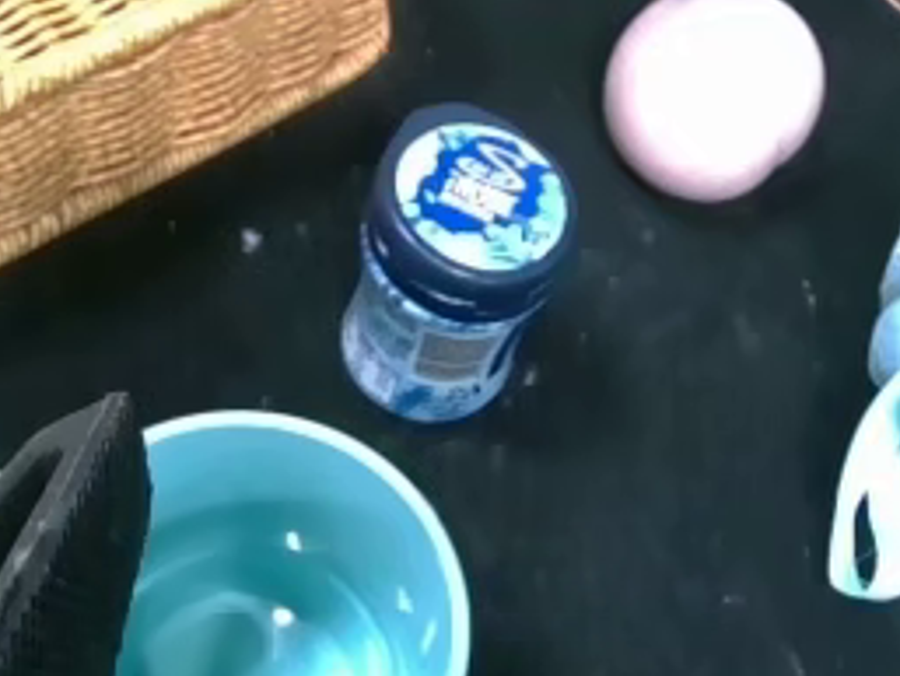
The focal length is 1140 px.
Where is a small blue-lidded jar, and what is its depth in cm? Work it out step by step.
Location: (467, 218)
Edge pixels: (366, 225), (538, 311)
Size in the image = sqrt((538 - 366)^2 + (311 - 225)^2) = 192 px
Actual size: about 4.5 cm
Depth = focal length * actual size / size in the image = 1140 * 4.5 / 192 = 26.7 cm
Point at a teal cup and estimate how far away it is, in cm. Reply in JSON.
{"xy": [295, 646], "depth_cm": 28.5}
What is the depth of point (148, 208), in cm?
33.1
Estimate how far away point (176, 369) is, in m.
0.314
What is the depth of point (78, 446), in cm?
10.8
